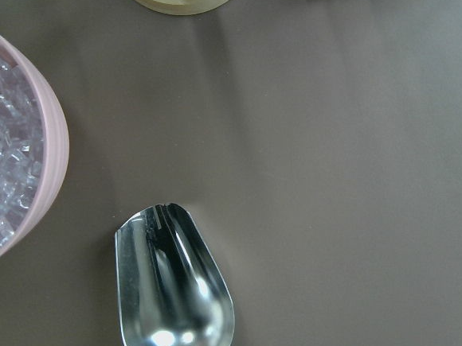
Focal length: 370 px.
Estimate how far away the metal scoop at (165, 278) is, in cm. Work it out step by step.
True span ≈ 9.2 cm
Edge pixels: (117, 282), (221, 275)
Span in pixels = √((221 − 117)² + (282 − 275)²) = 104 px
Distance = focal length × true span ÷ span in pixels = 370 × 9.2 ÷ 104 = 32.7 cm
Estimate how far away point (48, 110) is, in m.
0.275
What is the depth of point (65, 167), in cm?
31.4
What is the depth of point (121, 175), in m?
0.349
